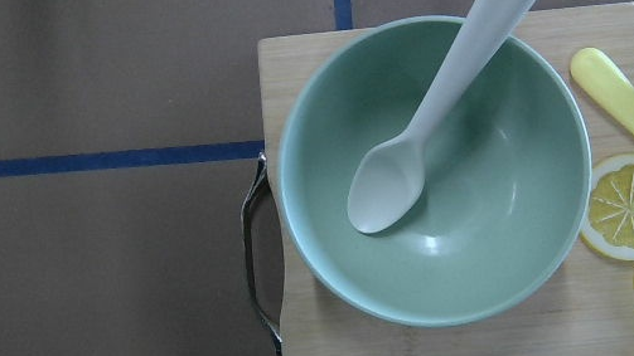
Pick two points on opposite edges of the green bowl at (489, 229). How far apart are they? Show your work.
Real size: about 13.4 cm
Edges: (434, 18), (434, 325)
Size in the image = 325 - 18 = 307 px
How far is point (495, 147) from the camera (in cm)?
29.4
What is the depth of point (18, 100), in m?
0.348
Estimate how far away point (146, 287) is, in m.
0.344
